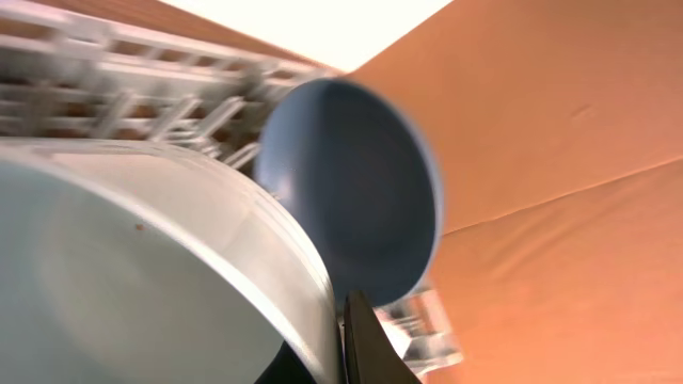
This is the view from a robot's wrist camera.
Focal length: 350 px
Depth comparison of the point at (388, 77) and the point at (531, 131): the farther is the point at (388, 77).
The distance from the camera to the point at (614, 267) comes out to 526 mm.
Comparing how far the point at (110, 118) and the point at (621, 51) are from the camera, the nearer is the point at (110, 118).
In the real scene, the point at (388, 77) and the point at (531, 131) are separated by 305 mm, point to point.
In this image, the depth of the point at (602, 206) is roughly 531 mm.
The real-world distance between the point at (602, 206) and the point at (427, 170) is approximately 456 mm.
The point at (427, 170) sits 239 mm from the camera.
